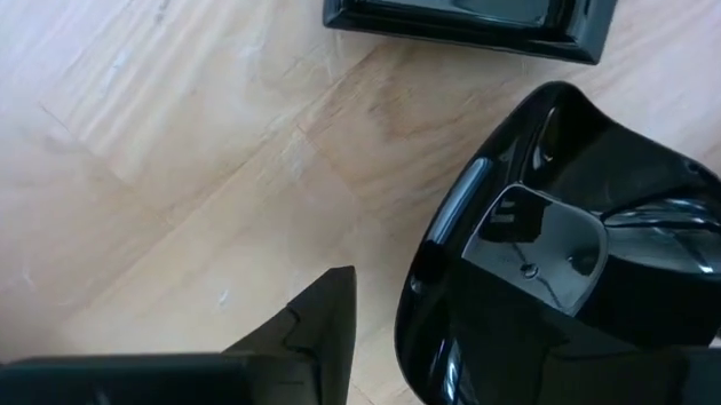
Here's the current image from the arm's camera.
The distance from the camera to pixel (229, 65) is 9.8 centimetres.
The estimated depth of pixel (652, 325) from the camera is 9.2 centimetres.
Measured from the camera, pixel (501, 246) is 9.1 centimetres away.
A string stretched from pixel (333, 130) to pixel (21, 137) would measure 8.6 centimetres.
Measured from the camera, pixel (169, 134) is 10.3 centimetres away.
